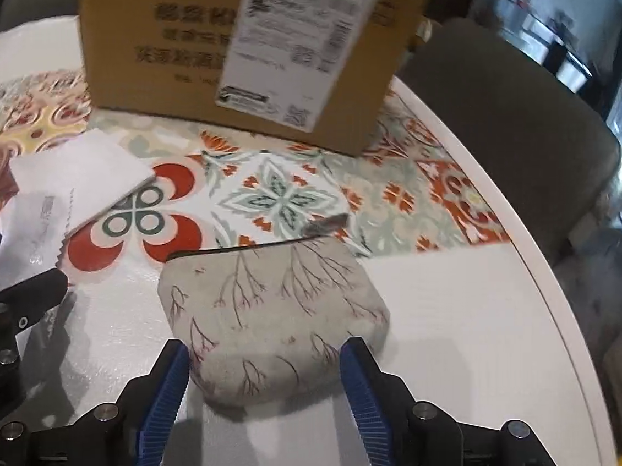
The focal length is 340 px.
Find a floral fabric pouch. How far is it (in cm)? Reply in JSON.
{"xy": [263, 318], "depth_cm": 12.6}
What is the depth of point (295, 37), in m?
0.18
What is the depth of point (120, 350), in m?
0.14
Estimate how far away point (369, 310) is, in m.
0.13
